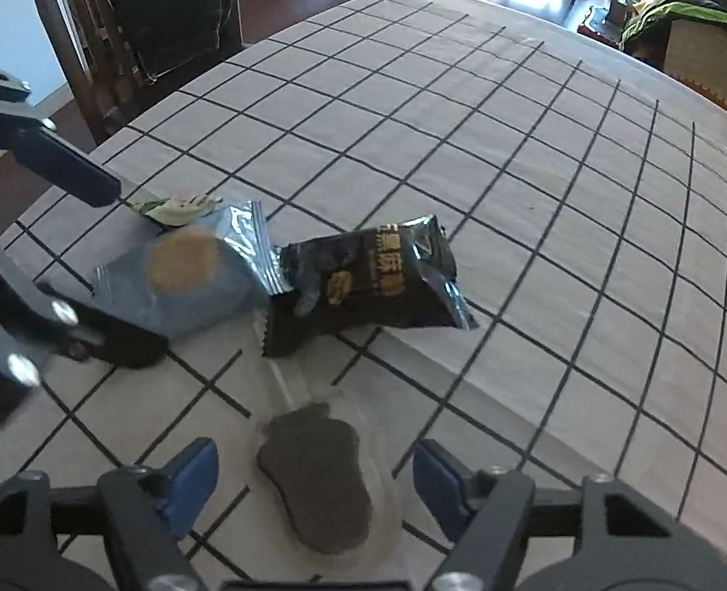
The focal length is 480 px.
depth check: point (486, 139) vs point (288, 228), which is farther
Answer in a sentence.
My answer is point (486, 139).
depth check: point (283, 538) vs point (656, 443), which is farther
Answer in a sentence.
My answer is point (656, 443).
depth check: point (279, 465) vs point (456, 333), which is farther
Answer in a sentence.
My answer is point (456, 333).
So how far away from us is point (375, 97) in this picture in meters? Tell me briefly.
0.302 m, roughly.
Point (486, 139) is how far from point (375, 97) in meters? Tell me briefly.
About 0.078 m.
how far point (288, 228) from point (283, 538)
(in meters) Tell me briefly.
Close to 0.141 m.
